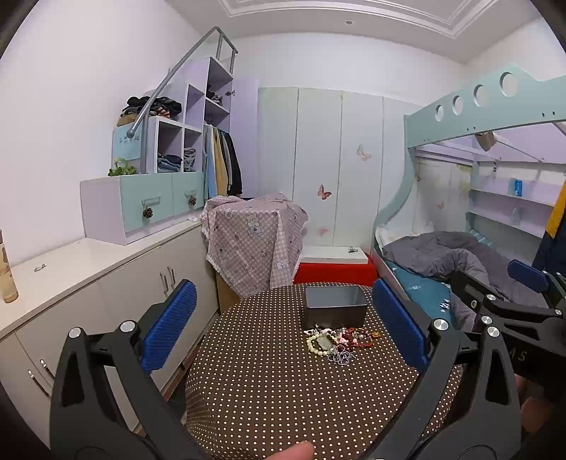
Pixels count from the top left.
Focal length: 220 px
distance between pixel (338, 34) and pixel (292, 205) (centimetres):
182
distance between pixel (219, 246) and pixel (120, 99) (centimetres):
113
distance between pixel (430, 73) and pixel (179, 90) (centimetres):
234
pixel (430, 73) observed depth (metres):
1.51
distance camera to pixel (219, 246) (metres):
1.31
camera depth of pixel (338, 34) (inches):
61
